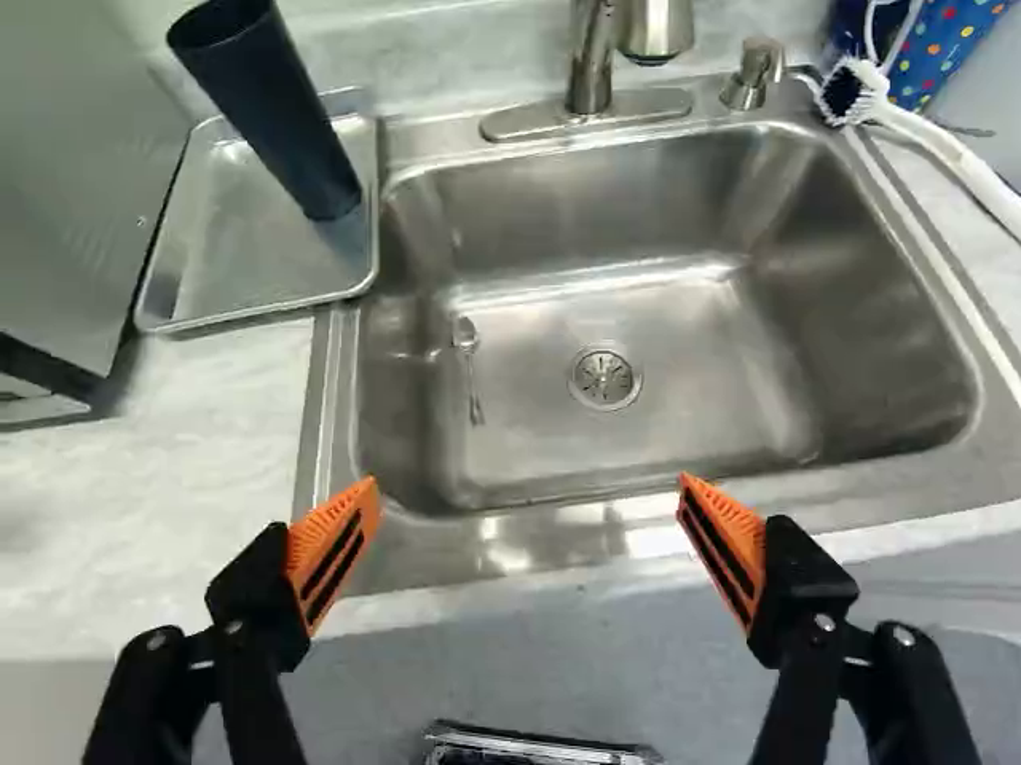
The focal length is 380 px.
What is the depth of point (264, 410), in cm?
35.9
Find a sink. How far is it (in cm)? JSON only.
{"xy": [768, 351], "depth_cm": 51.2}
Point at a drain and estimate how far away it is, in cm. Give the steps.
Pixel: (603, 378)
Opposite edges: (574, 363), (634, 399)
Size in the image = √((634 - 574)² + (399 - 363)²) = 70 px
Physical size ≈ 9.5 cm
Distance from the camera = focal length × physical size / size in the image = 380 × 9.5 / 70 = 51.6 cm
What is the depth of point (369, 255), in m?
0.392
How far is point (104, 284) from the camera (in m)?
0.329
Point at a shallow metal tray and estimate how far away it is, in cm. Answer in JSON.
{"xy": [216, 239], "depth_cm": 41.7}
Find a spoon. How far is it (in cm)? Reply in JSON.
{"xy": [471, 368], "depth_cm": 54.2}
